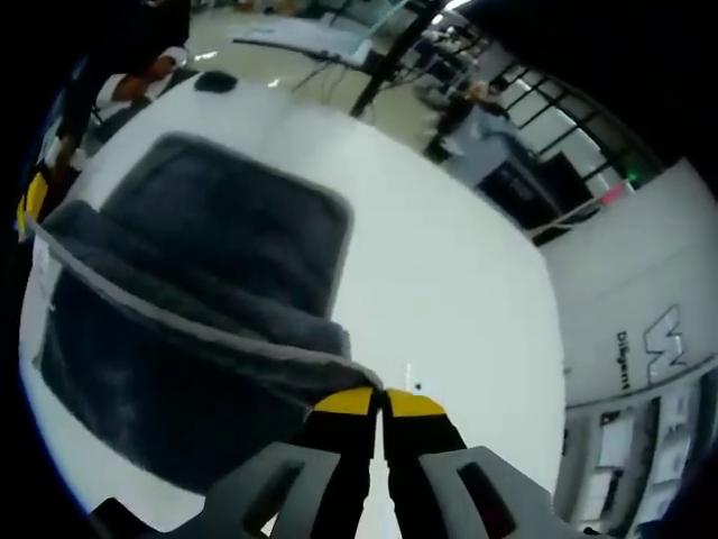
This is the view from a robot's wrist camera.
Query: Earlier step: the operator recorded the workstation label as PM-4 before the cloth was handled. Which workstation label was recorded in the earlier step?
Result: PM-4
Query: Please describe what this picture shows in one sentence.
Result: A fisheye view shows a gripper with yellow-tipped fingers holding the edge of a dark, grey-bordered cloth that is partly folded over on a white table, with a cluttered indoor workspace in the background.
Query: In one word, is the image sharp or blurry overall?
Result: Blurry
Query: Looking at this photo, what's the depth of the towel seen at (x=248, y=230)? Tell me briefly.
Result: Roughly 21.9 cm from the viewpoint.
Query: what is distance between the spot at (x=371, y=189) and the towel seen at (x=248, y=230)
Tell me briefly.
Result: approx 20.2 cm
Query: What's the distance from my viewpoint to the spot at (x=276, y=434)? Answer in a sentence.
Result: Its depth is about 16.1 cm.
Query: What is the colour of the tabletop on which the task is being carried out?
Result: White
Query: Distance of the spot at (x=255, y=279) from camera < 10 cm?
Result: No
